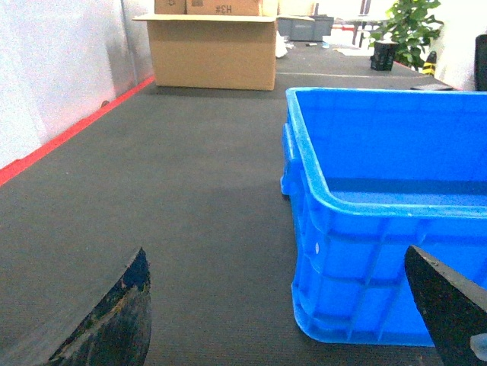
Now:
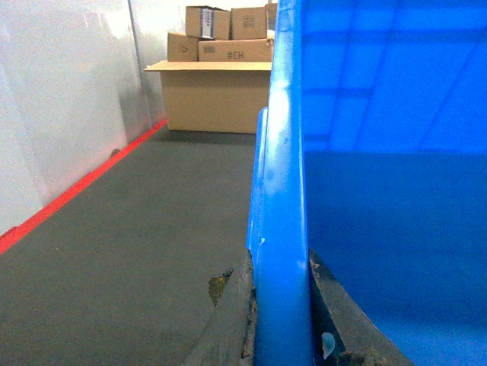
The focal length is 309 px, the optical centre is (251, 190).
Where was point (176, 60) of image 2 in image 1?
[163, 13]
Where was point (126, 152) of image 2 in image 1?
[116, 103]
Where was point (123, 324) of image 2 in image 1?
[145, 222]
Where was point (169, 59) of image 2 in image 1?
[156, 12]
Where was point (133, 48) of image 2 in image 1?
[118, 1]
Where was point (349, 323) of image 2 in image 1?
on the gripper
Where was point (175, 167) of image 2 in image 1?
[168, 114]
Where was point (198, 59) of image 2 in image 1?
[185, 12]
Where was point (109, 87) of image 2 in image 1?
[97, 35]
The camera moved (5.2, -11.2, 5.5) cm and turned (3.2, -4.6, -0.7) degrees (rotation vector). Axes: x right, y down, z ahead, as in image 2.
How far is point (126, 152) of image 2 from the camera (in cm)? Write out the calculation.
Match in image 1: (116, 103)
Lens distortion: small
Without the rotation = (116, 103) rotated by (-3.2, 4.6, 0.7) degrees = (147, 122)
Shift in y = 122 − 152 = -30 px
Pixels from centre = 122 − 190 = -68 px
Depth = (focal length × move down − pixels from centre × move ahead) / shift = (309 × (-11.2) − (-68) × 5.5) / (-30) = (-3460.8 − (-374)) / (-30) = -3086.8 / (-30) = 102.9 cm
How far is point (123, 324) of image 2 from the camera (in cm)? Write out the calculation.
Match in image 1: (145, 222)
Lens distortion: small
Without the rotation = (145, 222) rotated by (-3.2, 4.6, 0.7) degrees = (171, 237)
Shift in y = 237 − 324 = -87 px
Pixels from centre = 237 − 190 = 47 px
Depth = (focal length × move down − pixels from centre × move ahead) / shift = (309 × (-11.2) − 47 × 5.5) / (-87) = (-3460.8 − 258.5) / (-87) = -3719.3 / (-87) = 42.8 cm
